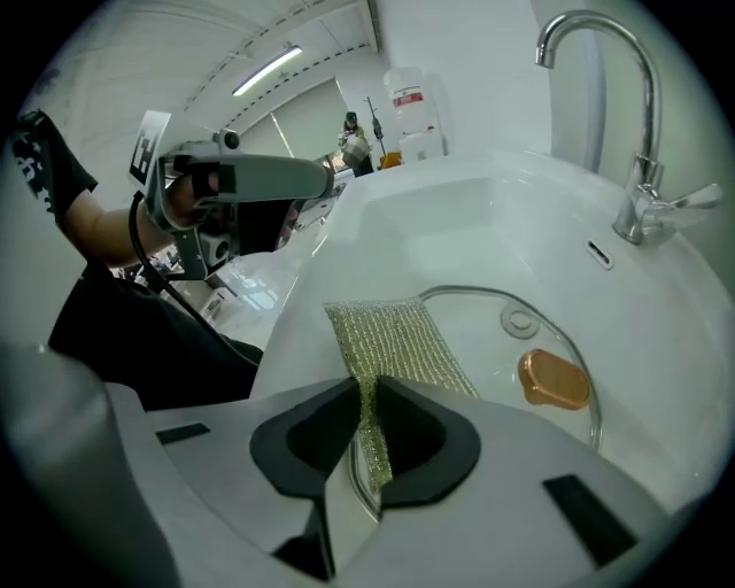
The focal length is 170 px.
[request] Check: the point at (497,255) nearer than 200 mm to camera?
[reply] no
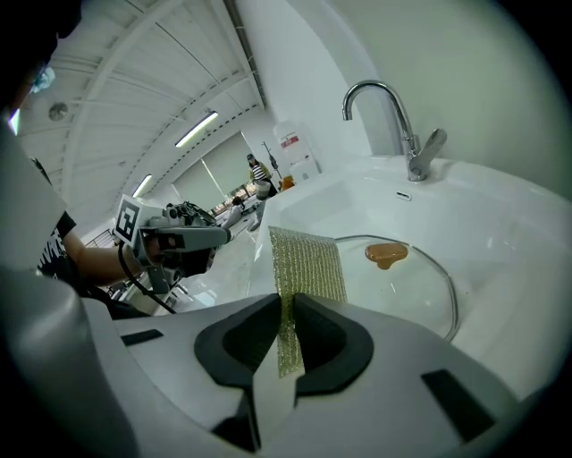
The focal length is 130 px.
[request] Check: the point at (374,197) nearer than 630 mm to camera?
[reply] yes
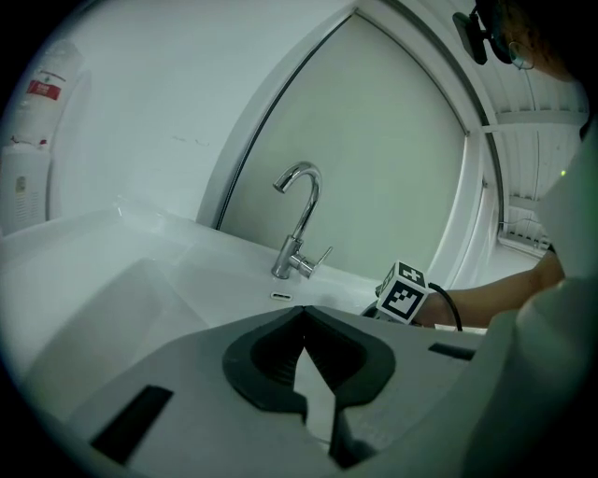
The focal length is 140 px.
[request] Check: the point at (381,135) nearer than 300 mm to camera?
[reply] no
